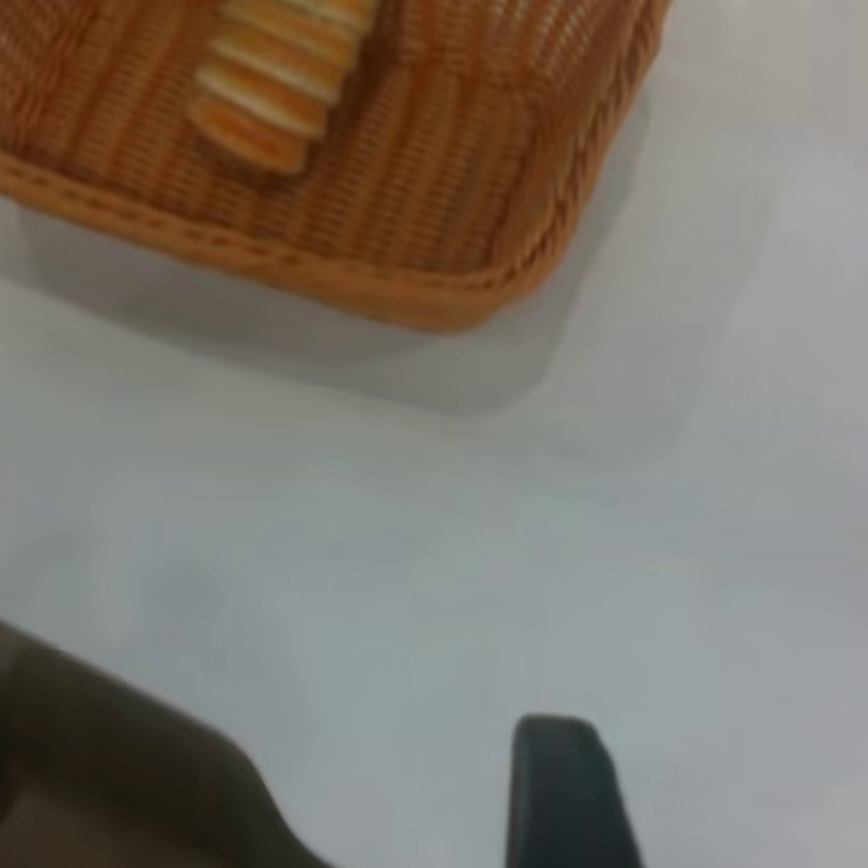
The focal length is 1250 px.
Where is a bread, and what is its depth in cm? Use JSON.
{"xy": [275, 71], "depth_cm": 51.5}
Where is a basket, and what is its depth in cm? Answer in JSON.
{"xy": [444, 190], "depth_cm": 54.7}
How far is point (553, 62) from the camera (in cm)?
54.9
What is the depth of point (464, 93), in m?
0.565
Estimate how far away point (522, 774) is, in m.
0.115
